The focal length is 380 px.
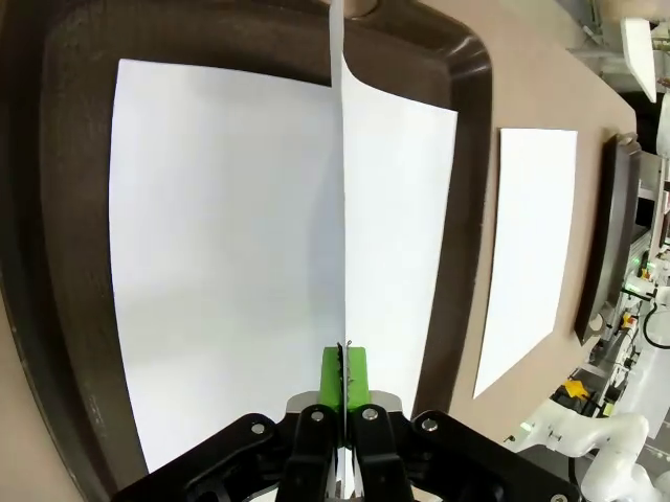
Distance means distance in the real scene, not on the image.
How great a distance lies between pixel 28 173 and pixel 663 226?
2.880 meters

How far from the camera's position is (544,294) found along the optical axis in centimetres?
46.1

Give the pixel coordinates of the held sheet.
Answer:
(342, 188)

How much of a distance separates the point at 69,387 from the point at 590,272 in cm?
72.0

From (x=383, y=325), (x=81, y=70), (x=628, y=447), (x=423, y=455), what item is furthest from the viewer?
(x=628, y=447)

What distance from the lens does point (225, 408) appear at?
8.02 inches

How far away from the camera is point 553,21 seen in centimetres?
201.4

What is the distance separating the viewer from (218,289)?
0.184 meters

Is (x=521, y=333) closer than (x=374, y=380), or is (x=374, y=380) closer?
(x=374, y=380)

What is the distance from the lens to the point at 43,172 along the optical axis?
120 mm

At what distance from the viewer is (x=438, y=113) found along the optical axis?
0.799 feet

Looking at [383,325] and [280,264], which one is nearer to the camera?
[280,264]

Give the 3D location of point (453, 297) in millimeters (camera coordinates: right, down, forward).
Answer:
(89, 25, 287)

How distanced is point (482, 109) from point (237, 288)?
204mm

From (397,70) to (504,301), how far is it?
0.272 m

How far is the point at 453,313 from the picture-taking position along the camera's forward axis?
0.953 ft

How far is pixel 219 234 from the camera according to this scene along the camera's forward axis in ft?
0.582

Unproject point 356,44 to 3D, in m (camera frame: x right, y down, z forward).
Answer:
(0.009, -0.128, 0.192)
